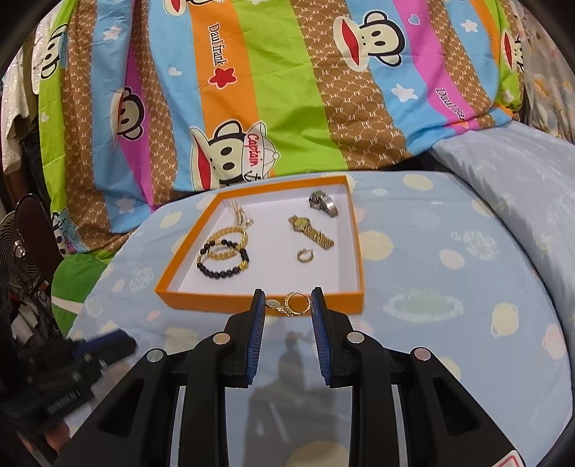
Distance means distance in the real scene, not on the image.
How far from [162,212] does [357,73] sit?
557 mm

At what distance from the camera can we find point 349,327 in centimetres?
8.7

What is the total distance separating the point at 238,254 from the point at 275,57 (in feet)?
1.589

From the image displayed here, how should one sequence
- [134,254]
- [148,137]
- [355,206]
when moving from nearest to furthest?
[355,206] → [134,254] → [148,137]

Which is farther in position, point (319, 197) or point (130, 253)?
point (130, 253)

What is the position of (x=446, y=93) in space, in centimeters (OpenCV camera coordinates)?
(41.0, -38.4, 37.0)

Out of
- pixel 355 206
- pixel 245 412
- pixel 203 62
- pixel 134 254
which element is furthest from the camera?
pixel 203 62

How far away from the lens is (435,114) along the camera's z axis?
1.184ft

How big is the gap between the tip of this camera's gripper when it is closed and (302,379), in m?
0.069

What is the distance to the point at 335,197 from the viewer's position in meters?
0.321

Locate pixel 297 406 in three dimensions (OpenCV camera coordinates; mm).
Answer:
(6, 118, 128)

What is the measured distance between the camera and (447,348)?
12.6 centimetres

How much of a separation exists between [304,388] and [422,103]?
1.899 feet

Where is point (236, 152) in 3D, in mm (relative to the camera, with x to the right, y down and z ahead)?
(-117, -199, 462)

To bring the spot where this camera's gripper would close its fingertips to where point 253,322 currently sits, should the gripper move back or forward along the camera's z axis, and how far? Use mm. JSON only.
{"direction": "back", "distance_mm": 38}

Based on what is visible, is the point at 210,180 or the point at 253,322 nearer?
the point at 253,322

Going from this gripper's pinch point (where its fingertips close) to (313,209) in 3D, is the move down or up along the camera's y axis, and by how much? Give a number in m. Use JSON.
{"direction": "up", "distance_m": 0.081}

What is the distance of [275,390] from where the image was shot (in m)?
0.140

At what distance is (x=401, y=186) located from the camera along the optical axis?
30.7 cm

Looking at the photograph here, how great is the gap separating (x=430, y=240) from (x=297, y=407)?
0.694 ft

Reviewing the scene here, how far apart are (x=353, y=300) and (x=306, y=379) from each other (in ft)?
0.233

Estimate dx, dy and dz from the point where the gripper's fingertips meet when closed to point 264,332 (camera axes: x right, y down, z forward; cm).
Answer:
(-2.2, 4.2, 5.2)

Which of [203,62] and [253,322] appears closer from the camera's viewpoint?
[253,322]

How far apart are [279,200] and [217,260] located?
139mm

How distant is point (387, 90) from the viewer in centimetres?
39.2

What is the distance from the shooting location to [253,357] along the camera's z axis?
0.076 meters

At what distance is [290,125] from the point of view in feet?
1.460
